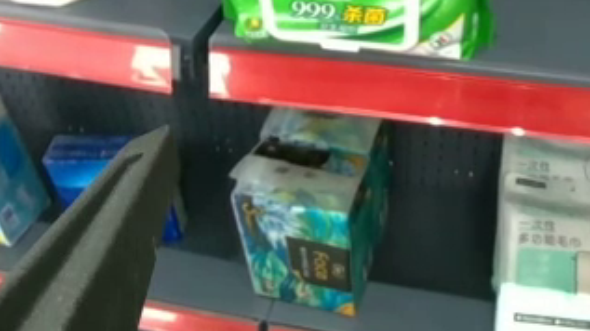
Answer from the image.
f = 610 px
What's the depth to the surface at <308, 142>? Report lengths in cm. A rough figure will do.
Approximately 70 cm
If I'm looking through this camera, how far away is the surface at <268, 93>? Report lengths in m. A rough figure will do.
Approximately 0.48 m
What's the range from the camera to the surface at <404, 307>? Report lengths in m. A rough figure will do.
Approximately 0.73 m
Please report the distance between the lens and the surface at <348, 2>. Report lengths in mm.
Approximately 419 mm
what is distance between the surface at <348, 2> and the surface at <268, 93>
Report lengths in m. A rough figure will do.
Approximately 0.10 m
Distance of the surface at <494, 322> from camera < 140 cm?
Yes
